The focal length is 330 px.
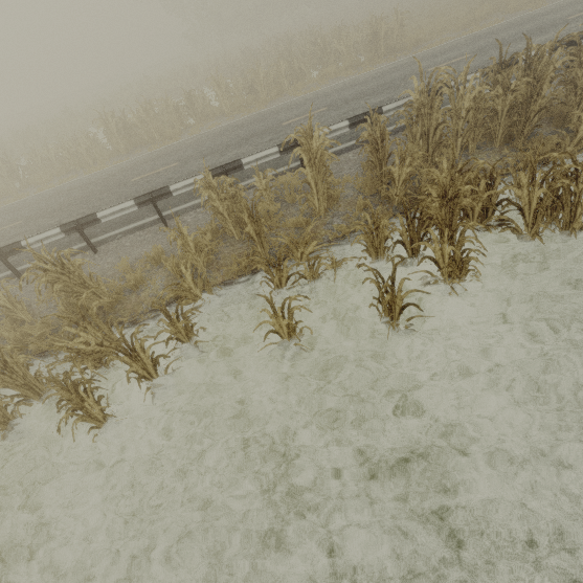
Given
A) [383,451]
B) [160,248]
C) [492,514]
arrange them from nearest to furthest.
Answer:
[492,514]
[383,451]
[160,248]

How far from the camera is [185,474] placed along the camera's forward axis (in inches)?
188

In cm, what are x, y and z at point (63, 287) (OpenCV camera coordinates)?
(-430, -9, 618)

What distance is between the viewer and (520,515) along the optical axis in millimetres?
3606

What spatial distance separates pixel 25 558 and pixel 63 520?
0.53 meters

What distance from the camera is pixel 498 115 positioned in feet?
23.8

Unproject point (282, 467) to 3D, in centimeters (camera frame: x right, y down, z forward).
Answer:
(-13, 234, 453)

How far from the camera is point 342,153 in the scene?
31.0ft

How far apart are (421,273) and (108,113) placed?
56.6 ft

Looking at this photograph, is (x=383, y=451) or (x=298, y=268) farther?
(x=298, y=268)

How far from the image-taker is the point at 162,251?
25.1 ft

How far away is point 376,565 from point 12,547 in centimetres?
489

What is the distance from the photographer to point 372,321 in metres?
5.93

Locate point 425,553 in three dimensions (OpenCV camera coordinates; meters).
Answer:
(1.38, 2.70, 3.59)

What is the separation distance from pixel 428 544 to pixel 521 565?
82 centimetres

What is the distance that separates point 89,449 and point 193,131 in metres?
14.8

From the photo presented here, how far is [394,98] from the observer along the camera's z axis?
11.1 metres

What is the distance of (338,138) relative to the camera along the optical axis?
9.97 metres

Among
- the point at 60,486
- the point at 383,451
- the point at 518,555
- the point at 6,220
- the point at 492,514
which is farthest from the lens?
the point at 6,220

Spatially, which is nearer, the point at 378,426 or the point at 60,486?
the point at 378,426

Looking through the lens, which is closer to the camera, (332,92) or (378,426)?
(378,426)

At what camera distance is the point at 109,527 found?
14.8 ft
